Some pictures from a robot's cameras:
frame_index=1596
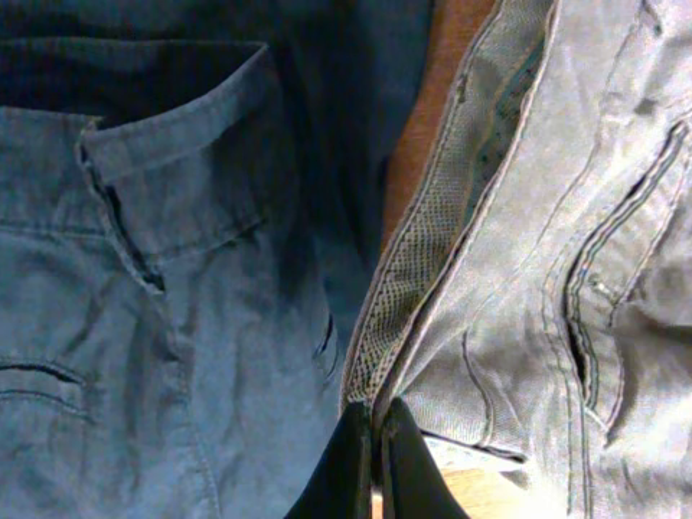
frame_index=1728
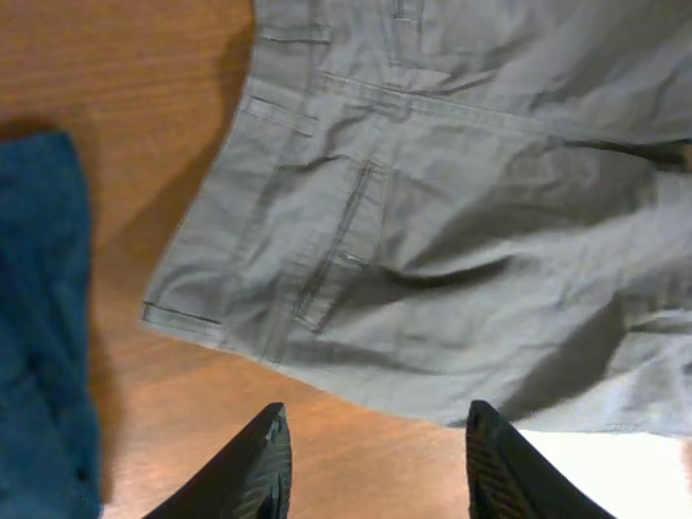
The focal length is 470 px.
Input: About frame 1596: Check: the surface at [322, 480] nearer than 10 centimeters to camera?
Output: yep
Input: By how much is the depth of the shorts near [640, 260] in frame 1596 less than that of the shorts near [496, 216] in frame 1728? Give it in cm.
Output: 19.0 centimeters
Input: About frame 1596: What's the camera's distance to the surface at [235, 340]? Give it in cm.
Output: 14.9 centimeters
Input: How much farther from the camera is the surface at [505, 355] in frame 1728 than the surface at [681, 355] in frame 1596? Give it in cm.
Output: 17.1 centimeters
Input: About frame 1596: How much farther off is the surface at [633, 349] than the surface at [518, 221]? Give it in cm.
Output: 3.5 centimeters
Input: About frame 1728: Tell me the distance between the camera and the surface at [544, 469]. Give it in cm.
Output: 6.4 centimeters
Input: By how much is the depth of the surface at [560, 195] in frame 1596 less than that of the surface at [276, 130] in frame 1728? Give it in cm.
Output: 18.9 centimeters
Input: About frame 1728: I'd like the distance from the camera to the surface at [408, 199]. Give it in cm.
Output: 34.3 centimeters
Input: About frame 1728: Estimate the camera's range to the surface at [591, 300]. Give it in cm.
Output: 35.6 centimeters
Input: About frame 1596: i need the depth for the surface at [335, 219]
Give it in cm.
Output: 18.9 centimeters
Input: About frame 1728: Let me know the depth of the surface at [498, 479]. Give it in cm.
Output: 7.0 centimeters
